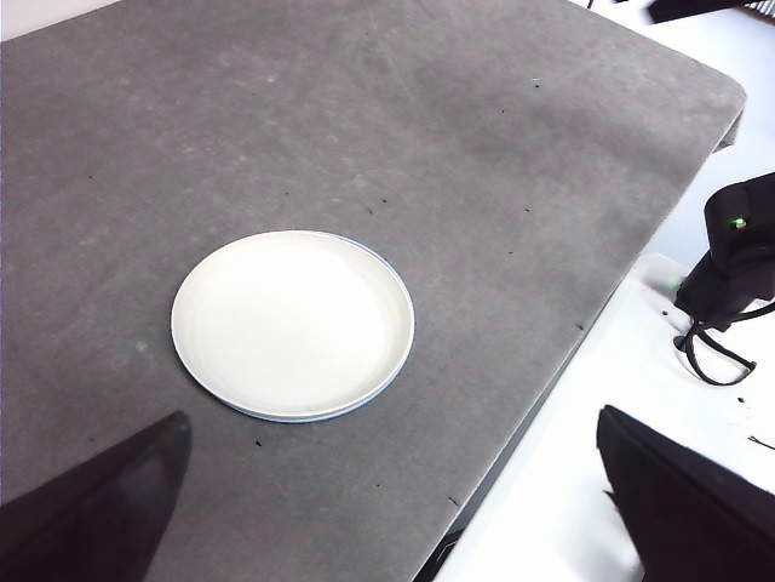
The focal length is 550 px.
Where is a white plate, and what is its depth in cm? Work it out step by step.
Pixel: (294, 320)
Edges: (171, 326), (413, 326)
Size in pixels = 413 − 171 = 242 px
Actual size ≈ 21.1 cm
Distance = focal length × actual size ÷ size in pixels = 550 × 21.1 ÷ 242 = 48.0 cm
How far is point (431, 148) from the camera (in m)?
0.68
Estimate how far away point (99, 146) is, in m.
0.61
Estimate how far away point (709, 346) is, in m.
0.54
